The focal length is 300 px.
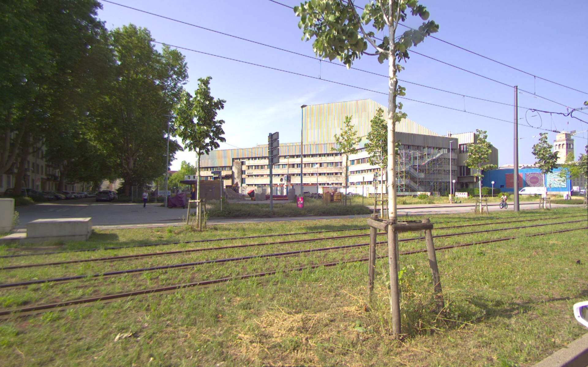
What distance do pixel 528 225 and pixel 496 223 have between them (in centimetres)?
124

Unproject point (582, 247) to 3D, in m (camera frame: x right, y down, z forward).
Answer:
(7.29, 1.52, 7.69)

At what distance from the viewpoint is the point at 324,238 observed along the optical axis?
30.5 ft

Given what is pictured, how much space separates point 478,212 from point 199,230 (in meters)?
18.3

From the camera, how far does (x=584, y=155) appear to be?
3171 centimetres

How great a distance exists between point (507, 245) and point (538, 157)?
25416 mm

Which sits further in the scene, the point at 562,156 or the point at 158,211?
the point at 562,156

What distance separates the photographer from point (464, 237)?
9.68 meters

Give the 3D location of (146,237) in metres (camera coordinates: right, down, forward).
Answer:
(-4.71, 1.56, 9.46)

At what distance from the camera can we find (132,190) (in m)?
42.0

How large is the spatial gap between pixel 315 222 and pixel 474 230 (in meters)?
6.34

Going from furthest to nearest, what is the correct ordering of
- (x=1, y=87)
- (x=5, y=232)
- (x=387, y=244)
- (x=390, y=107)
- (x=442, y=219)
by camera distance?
(x=1, y=87), (x=442, y=219), (x=5, y=232), (x=387, y=244), (x=390, y=107)

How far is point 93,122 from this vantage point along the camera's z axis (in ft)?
142

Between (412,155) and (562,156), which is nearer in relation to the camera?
(562,156)

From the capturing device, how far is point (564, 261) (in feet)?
20.0

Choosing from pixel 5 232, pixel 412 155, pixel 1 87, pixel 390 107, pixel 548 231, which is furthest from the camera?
pixel 412 155

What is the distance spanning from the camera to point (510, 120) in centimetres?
2425

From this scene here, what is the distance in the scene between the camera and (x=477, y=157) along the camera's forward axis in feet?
69.5

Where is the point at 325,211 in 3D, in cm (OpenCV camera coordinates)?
(227, 192, 2336)

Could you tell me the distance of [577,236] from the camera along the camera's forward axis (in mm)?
9412

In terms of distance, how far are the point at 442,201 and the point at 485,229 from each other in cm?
3018

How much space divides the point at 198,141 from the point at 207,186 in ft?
123

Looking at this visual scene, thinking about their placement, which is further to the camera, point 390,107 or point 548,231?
point 548,231
